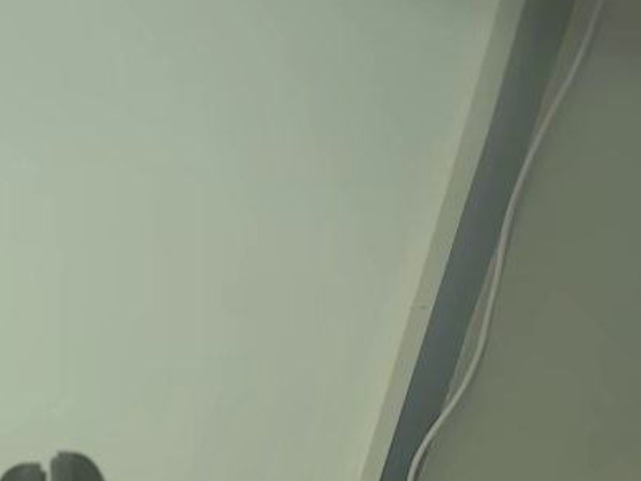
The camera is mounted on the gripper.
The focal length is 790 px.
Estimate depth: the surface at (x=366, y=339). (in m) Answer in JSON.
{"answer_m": 0.892}
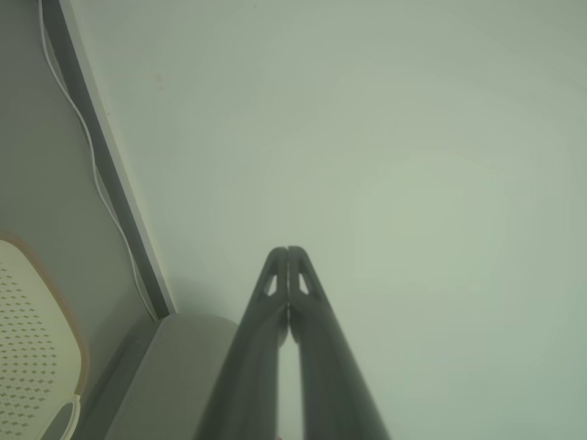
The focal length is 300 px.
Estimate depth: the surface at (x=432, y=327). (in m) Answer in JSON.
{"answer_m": 0.928}
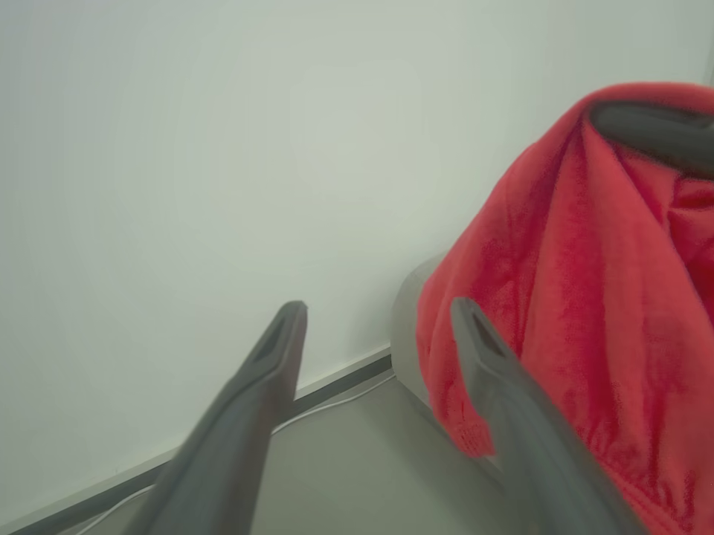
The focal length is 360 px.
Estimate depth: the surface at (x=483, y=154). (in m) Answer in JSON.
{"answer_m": 0.841}
